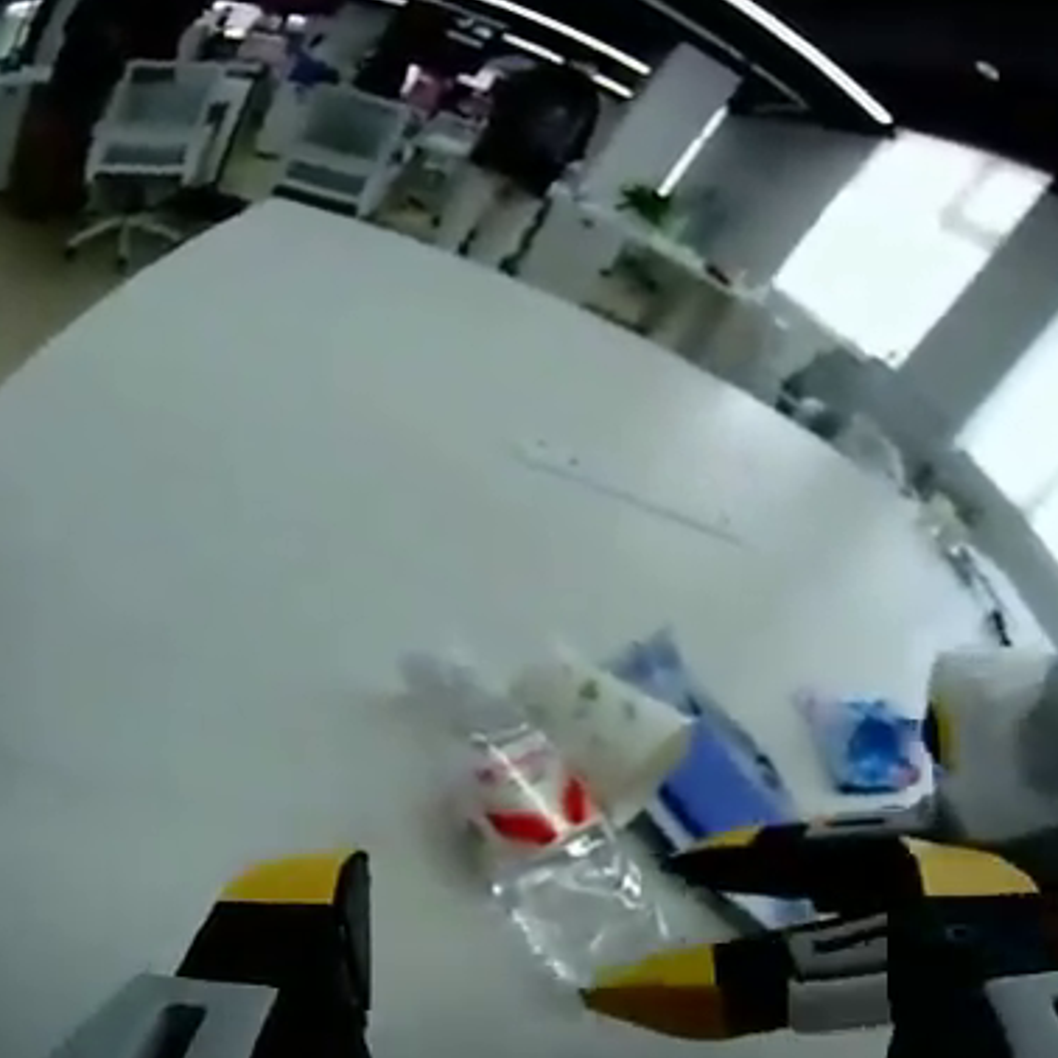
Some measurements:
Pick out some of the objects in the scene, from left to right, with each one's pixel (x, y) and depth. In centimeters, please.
- white office chair: [345, 152]; 177.7 cm
- clear plastic bottle: [577, 897]; 26.3 cm
- white paper cup: [619, 740]; 26.5 cm
- green potted plant: [639, 200]; 296.1 cm
- blue plastic packet: [726, 779]; 36.6 cm
- blue plastic packet: [863, 745]; 48.0 cm

